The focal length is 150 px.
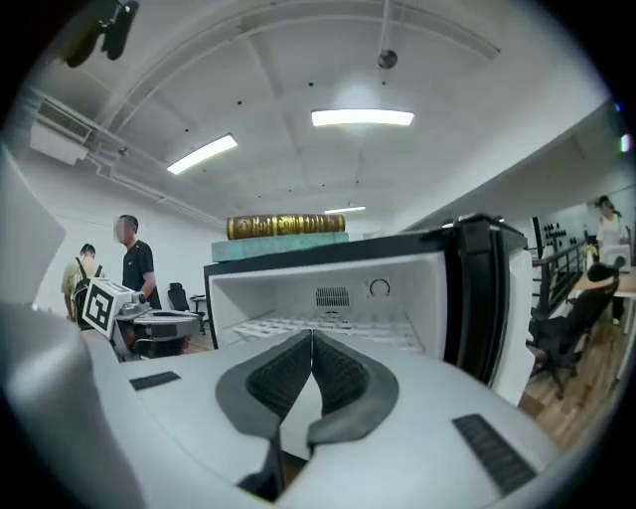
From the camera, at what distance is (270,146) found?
2.560 metres

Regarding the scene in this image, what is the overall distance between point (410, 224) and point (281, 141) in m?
4.087

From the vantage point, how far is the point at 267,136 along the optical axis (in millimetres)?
2294

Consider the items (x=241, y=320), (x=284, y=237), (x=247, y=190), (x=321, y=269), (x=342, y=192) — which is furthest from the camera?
(x=342, y=192)

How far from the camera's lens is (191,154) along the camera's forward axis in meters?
1.400

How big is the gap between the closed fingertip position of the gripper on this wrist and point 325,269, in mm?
72

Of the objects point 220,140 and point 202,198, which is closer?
point 220,140

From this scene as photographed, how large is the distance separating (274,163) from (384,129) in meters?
2.416

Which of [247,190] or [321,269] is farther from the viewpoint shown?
[247,190]

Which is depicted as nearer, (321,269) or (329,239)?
(321,269)

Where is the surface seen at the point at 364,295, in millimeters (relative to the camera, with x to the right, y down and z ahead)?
(114, 96, 339)

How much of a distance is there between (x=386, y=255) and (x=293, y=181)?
14.190 feet

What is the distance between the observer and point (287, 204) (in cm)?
489.4

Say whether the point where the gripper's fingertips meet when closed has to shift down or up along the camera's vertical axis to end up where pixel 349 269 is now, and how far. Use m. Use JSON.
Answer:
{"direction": "up", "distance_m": 0.037}

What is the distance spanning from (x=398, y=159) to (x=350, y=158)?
1209 millimetres

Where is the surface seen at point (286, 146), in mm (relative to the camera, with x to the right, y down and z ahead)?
(-590, -2198, 2629)

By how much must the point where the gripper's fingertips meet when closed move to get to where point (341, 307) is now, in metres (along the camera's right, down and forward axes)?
(0.071, 0.079, 0.254)

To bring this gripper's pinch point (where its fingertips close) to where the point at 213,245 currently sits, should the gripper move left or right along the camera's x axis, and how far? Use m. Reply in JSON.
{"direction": "left", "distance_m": 0.172}

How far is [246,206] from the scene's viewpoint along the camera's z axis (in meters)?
4.688

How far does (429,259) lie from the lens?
123mm

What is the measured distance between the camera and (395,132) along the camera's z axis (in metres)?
2.230

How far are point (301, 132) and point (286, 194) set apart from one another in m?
2.316

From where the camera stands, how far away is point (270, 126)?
6.843 ft

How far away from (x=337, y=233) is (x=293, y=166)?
3708 mm

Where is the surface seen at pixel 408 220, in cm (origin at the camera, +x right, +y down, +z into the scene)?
(290.7, -109.0, 419.3)

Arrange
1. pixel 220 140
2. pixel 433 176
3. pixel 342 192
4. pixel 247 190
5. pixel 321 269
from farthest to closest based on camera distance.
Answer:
pixel 342 192, pixel 247 190, pixel 433 176, pixel 220 140, pixel 321 269

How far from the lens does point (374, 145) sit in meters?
2.654
